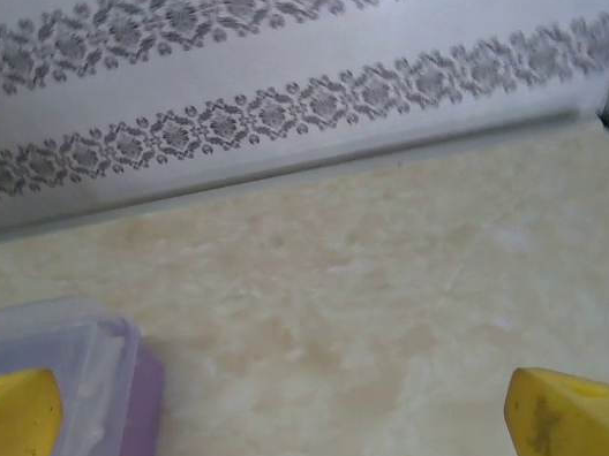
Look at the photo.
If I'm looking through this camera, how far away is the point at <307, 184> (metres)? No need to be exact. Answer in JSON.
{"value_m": 0.54}
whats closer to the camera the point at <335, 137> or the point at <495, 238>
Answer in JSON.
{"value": "point at <495, 238>"}
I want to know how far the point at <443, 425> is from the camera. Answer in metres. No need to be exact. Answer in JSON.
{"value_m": 0.34}
